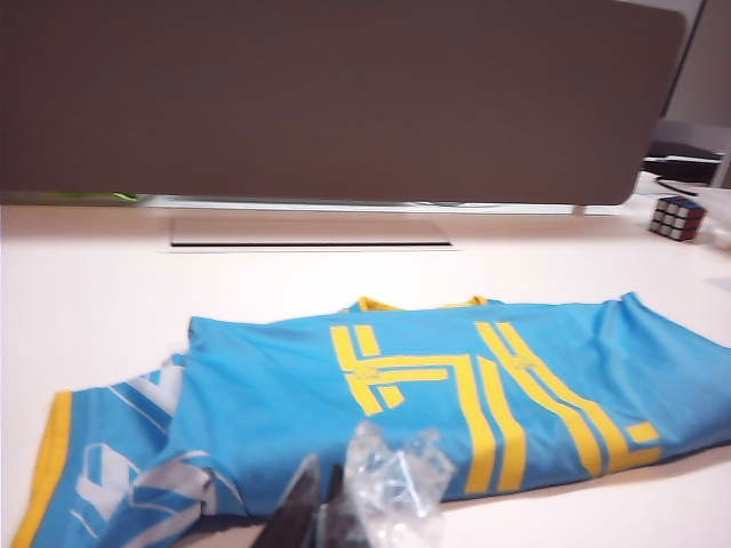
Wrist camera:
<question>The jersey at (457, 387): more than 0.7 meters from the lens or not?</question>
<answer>nope</answer>
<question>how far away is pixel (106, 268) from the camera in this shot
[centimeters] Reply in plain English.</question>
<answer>The distance between the lens and pixel (106, 268) is 54.9 centimeters.</answer>
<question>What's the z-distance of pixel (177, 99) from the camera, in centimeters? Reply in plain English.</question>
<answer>In this image, the depth of pixel (177, 99) is roughly 64.8 centimeters.</answer>
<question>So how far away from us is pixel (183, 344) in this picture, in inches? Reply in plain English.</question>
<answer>The distance between the lens and pixel (183, 344) is 17.6 inches.</answer>
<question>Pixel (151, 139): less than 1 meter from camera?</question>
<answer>yep</answer>
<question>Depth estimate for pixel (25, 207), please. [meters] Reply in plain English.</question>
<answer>The distance between the lens and pixel (25, 207) is 0.667 meters.</answer>
